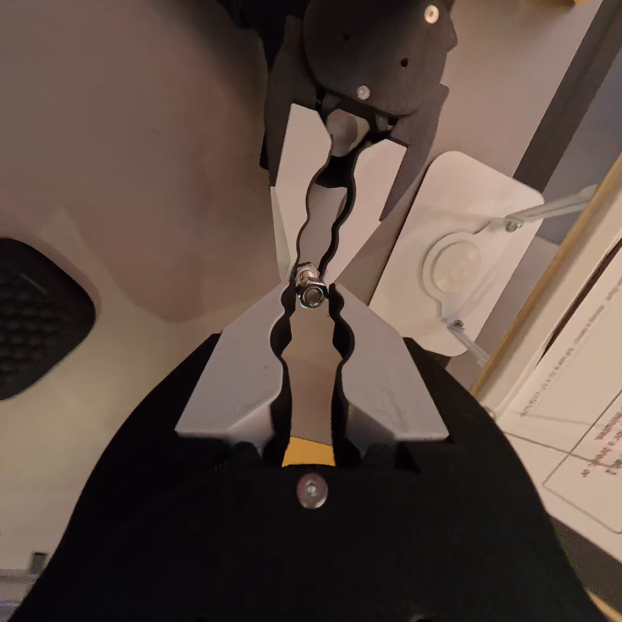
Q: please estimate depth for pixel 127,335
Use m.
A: It's about 0.305 meters away.
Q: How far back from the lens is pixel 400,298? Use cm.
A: Roughly 33.2 centimeters.
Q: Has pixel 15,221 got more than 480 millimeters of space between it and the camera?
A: no
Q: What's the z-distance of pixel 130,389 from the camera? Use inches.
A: Depth: 12.8 inches.
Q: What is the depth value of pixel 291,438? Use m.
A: Approximately 0.377 meters.
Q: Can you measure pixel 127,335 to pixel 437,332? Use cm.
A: Straight line: 39.0 centimeters.
